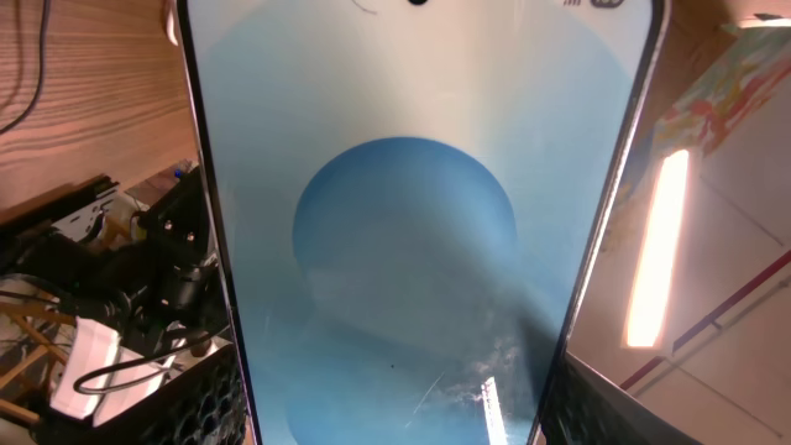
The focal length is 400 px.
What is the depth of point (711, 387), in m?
1.84
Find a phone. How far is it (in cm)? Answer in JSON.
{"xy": [415, 122], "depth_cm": 6.5}
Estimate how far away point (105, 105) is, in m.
0.47
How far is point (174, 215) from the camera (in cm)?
35.8
